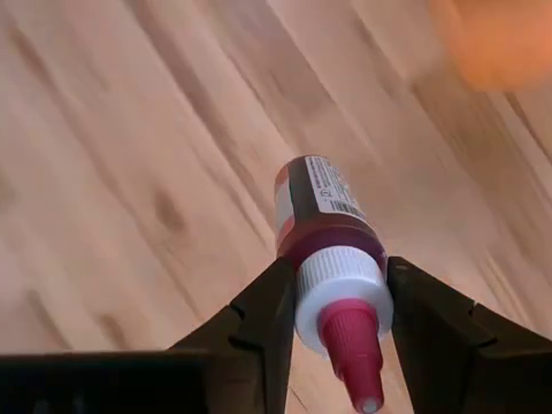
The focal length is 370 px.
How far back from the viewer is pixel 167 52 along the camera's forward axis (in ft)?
0.939

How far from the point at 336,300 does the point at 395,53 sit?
0.663 ft

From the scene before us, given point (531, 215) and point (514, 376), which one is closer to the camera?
point (514, 376)

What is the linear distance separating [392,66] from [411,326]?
0.667ft

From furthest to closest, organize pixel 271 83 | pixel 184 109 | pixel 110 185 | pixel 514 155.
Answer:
pixel 110 185
pixel 184 109
pixel 271 83
pixel 514 155

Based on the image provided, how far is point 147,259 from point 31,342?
0.151m

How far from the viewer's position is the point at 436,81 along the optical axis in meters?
0.231

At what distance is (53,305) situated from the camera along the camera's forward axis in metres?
0.344

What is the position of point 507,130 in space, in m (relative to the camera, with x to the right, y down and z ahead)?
(0.145, -0.048, 0.221)

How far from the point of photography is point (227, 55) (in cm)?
27.2

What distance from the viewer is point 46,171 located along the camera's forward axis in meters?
0.332

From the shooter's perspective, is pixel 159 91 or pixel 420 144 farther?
pixel 159 91

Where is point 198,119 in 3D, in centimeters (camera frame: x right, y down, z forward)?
(-5.7, -6.6, 28.4)

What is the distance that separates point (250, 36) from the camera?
26.6 centimetres

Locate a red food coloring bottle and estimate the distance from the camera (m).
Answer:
[320, 213], 0.111 m

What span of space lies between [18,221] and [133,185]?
0.125 meters

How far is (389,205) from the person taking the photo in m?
0.249

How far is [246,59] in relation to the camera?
26.8 cm
